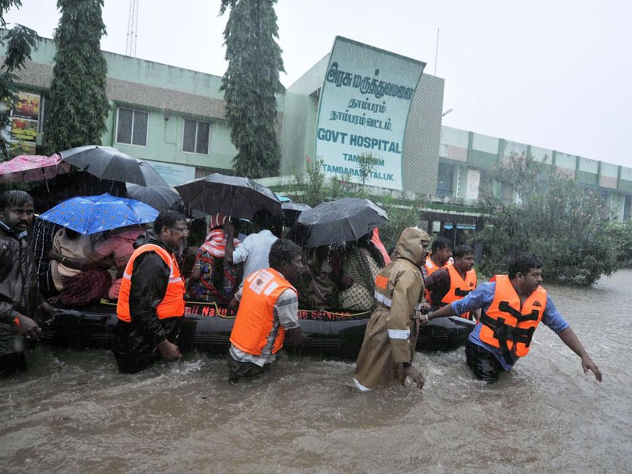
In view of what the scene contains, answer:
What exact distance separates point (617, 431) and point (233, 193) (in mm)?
4487

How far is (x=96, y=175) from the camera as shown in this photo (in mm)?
5398

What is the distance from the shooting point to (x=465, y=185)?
82.5ft

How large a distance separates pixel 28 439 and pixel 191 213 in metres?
4.46

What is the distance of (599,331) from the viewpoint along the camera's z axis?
25.9 feet

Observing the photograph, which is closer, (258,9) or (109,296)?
(109,296)

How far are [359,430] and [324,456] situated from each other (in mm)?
445

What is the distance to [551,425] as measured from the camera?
367cm

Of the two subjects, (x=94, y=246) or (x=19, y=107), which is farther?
(x=19, y=107)

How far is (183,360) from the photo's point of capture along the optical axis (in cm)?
459

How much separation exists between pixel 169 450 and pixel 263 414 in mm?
814

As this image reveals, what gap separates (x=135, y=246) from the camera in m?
3.88

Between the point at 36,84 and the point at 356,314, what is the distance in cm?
1437

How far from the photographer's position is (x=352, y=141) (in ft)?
48.6

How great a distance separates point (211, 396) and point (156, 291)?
1.05 metres

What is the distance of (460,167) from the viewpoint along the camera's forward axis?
25.1 m

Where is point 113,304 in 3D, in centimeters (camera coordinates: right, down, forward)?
(-218, 72, 473)

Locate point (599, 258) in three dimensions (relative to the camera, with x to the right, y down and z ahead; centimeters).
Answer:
(907, 70, 1411)

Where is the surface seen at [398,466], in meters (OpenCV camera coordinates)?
(0.54, 1.52, 2.91)

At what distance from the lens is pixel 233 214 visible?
545 cm

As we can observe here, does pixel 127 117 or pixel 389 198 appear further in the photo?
pixel 127 117

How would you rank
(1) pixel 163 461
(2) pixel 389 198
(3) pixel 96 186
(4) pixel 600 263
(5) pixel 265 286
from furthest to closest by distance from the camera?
(4) pixel 600 263 > (2) pixel 389 198 > (3) pixel 96 186 > (5) pixel 265 286 > (1) pixel 163 461

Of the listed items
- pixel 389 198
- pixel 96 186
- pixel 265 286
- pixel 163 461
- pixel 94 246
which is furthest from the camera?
pixel 389 198
